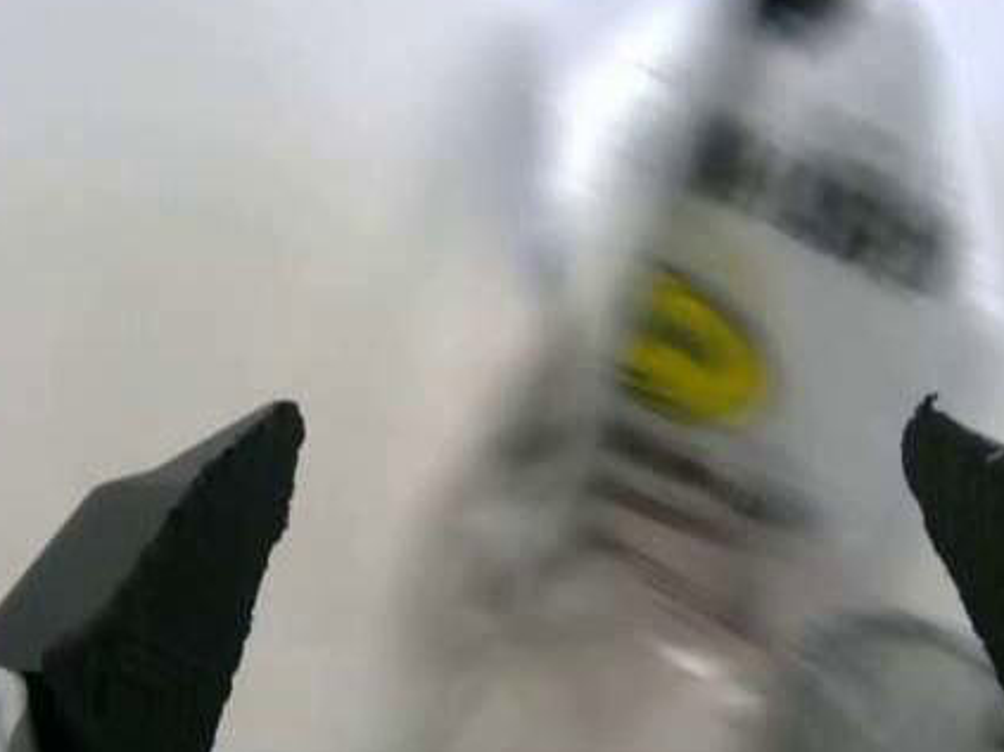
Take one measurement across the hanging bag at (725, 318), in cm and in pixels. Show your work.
Actual span ≈ 27.3 cm
Edge pixels: (493, 298), (992, 343)
Apparent span = √((992 - 493)² + (343 - 298)²) = 501 px
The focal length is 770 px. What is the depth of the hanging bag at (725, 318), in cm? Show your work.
Distance = focal length · actual span / apparent span = 770 · 27.3 / 501 = 42.0 cm
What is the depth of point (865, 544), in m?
0.469
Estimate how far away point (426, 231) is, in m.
0.412
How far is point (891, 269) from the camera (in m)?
0.414
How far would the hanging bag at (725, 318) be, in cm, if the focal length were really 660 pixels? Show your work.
Distance = focal length · actual span / apparent span = 660 · 27.3 / 501 = 36.0 cm
